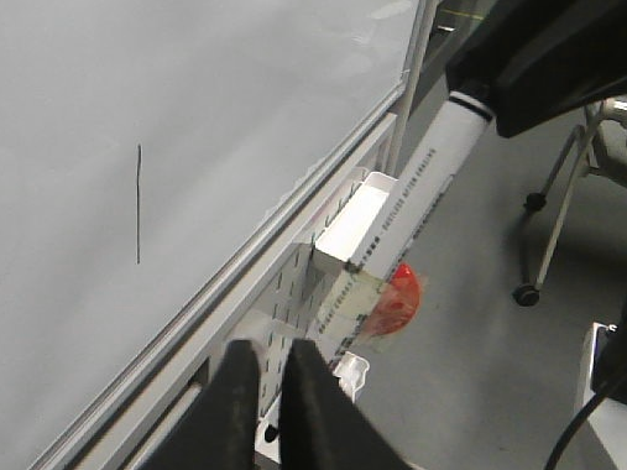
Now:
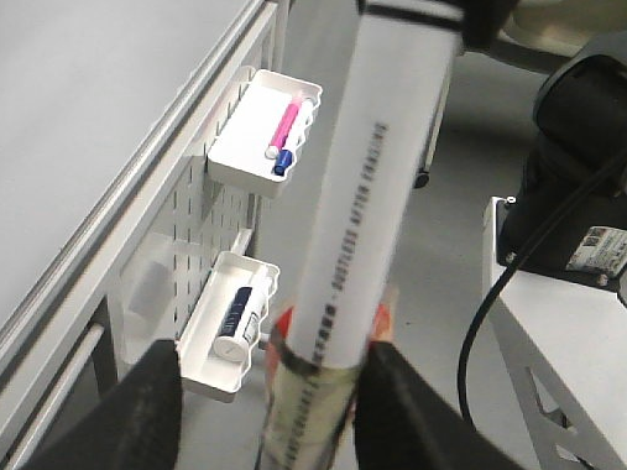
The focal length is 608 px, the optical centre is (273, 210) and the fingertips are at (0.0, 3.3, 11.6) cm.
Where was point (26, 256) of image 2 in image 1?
[155, 310]
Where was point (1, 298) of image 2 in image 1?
[129, 344]
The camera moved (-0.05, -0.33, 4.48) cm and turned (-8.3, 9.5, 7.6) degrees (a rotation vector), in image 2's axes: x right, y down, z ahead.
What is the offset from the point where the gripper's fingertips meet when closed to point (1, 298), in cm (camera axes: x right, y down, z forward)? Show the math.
In image 1: (129, 344)
Lens distortion: small
With the camera's turn undone = (129, 344) rotated by (8.3, -9.5, -7.6) degrees = (36, 284)
Shift in x = 36 - 1 = 35 px
Pixels from centre = 36 - 273 = -237 px
Depth = (focal length * move right - pixels from centre * move ahead) / shift = (608 * (-0.05) - (-237) * 4.48) / 35 = (-30.4 - (-1061.76)) / 35 = 1031.36 / 35 = 29.5 cm
Right of the camera ≈ -13.0 cm
Down from the camera ≈ 4.2 cm
From the fingertips = (right, down, depth) - fingertips = (-13.0, 4.2, 29.5) - (0.0, 3.3, 11.6) = (-13.0, 0.9, 17.9) cm
Would the fingertips close on that exact spot? no
